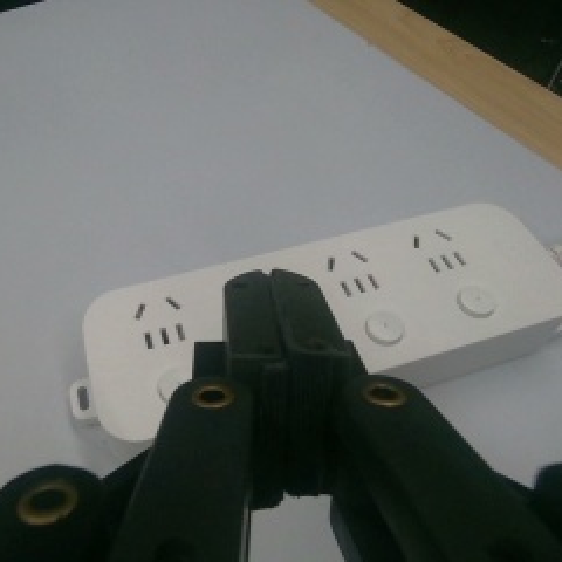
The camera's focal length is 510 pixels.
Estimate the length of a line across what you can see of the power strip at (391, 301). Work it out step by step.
Real span ≈ 6.9 cm
Edges: (374, 229), (410, 379)
Span in pixels = √((410 − 374)² + (379 − 229)²) = 154 px
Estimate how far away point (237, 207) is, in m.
0.288
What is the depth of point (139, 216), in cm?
28.3
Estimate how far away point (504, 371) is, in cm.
22.5
